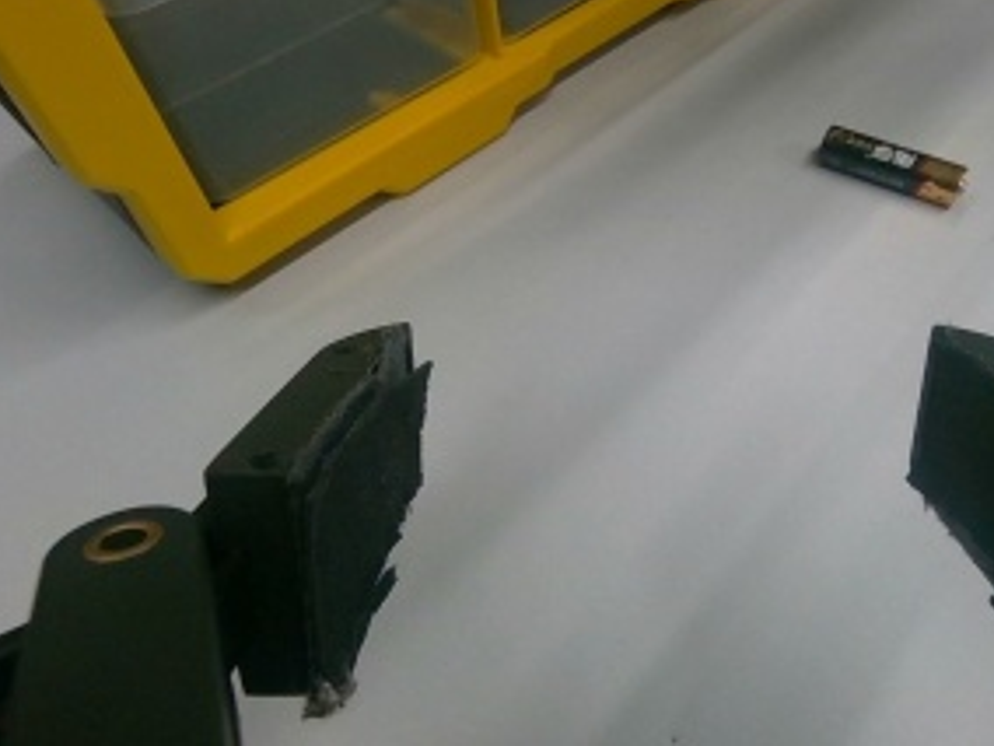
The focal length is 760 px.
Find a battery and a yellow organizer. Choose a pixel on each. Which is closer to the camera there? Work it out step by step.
Battery: at (918, 176), depth ≈ 25.9 cm
Yellow organizer: at (260, 57), depth ≈ 21.7 cm
Compare the depths: 21.7 < 25.9
Closer to the camera: yellow organizer
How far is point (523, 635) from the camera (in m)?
0.18
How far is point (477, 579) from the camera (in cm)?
18.5
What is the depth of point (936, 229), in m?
0.26
